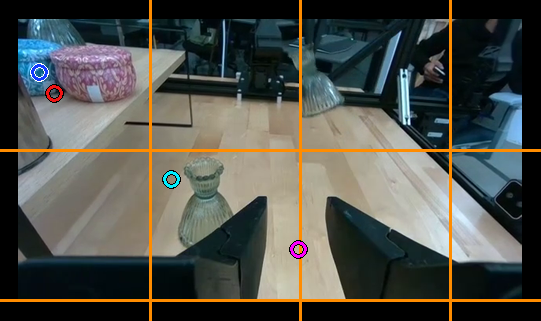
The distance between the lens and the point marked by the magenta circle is 29.8 cm.
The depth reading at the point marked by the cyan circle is 38.6 cm.
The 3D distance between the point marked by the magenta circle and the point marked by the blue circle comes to 30.9 cm.
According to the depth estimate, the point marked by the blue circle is 22.6 cm from the camera.
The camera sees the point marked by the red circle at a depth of 24.4 cm.
